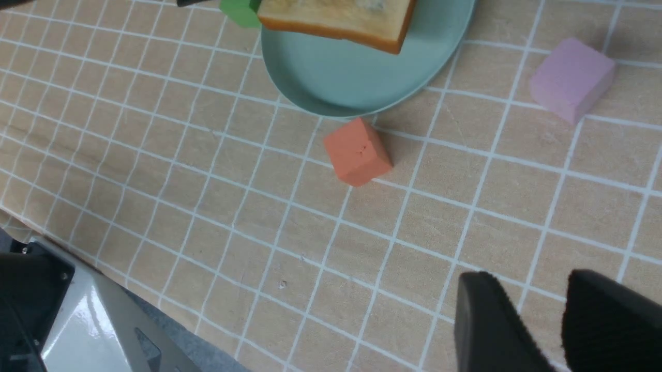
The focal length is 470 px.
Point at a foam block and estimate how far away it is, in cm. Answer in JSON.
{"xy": [571, 81], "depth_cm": 28.6}
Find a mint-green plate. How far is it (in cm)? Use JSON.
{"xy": [339, 78], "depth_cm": 39.6}
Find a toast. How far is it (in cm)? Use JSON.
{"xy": [369, 22], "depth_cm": 34.5}
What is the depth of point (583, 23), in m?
0.322
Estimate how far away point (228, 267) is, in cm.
40.9
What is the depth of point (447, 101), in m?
0.353
